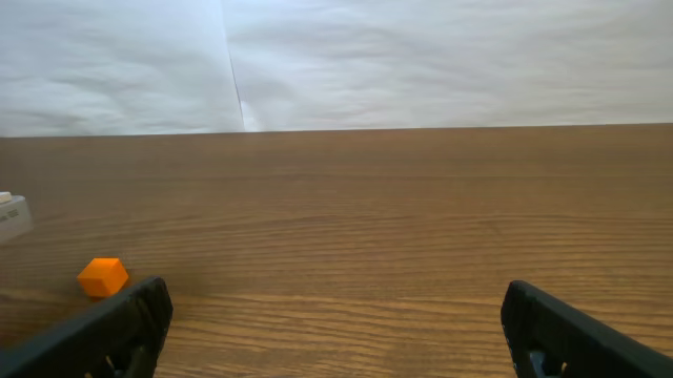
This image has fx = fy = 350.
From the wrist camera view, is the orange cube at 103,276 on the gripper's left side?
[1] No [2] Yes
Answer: 2
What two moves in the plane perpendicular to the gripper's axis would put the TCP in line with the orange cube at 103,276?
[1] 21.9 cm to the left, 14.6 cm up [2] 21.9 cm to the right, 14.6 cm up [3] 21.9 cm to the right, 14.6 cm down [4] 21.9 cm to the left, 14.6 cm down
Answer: 4
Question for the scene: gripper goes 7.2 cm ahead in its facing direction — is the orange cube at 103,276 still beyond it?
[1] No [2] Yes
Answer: 2
